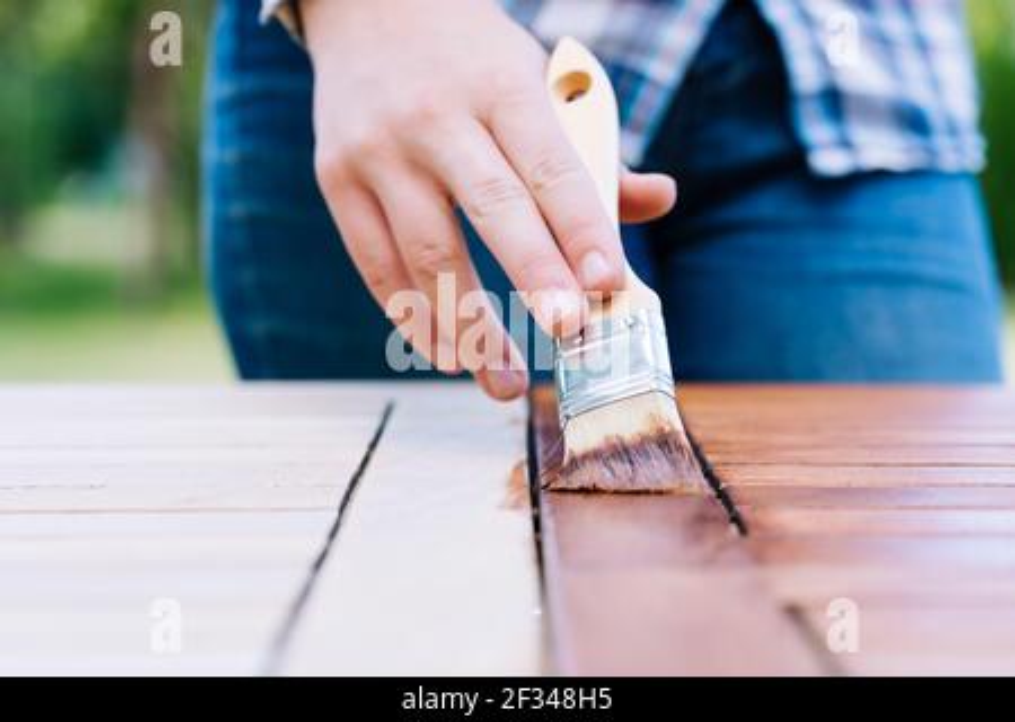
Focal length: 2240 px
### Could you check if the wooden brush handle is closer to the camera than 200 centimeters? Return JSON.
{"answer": true}

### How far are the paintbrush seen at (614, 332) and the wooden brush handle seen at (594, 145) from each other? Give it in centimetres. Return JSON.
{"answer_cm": 10.4}

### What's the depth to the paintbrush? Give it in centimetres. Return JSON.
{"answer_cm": 87.4}

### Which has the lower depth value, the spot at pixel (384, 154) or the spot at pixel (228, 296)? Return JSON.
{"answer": "spot at pixel (384, 154)"}

